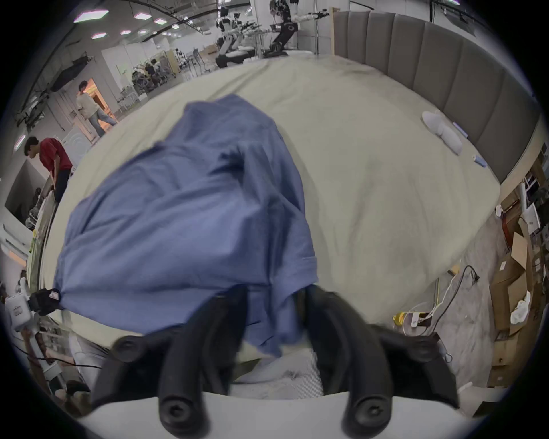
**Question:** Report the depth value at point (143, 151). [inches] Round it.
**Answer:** It's 13 inches away.

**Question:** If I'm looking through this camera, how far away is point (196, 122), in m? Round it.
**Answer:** I'd say 0.33 metres.

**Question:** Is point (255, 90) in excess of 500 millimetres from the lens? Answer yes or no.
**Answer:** no

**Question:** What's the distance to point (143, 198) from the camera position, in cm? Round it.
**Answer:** Roughly 24 centimetres from the viewpoint.

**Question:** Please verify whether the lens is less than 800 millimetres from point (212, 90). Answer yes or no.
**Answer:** yes

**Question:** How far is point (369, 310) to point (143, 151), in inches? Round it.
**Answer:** Close to 22 inches.

